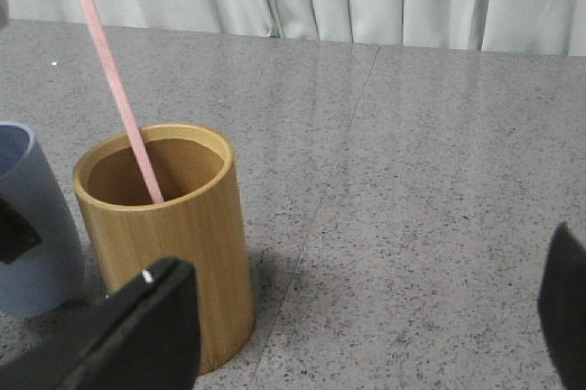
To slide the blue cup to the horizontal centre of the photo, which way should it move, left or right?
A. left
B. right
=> B.
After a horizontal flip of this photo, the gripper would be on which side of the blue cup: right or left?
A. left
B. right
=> A.
